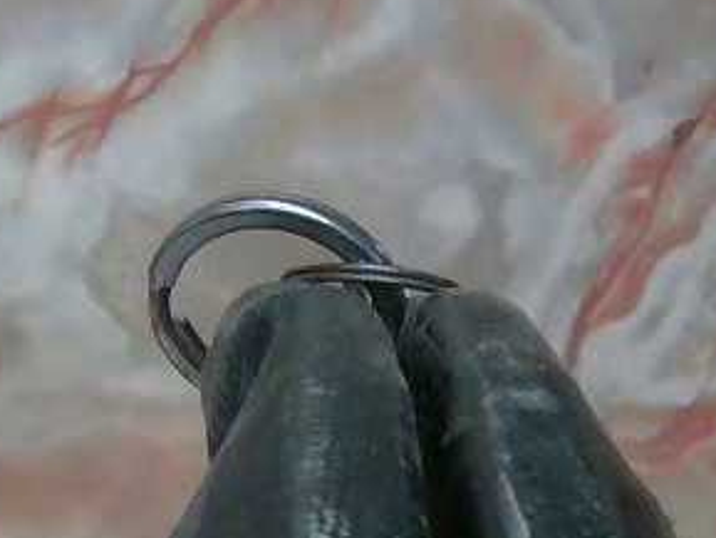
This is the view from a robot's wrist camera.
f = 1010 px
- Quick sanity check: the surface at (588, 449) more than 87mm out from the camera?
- nope
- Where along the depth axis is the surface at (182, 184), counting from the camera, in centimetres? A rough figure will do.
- Somewhere near 31cm.
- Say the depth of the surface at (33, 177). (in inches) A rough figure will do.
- 12in or so.
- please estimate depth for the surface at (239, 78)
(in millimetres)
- Maybe 306mm.
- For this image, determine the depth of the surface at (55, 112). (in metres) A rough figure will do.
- I'd estimate 0.29m.
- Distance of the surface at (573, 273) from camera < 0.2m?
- nope
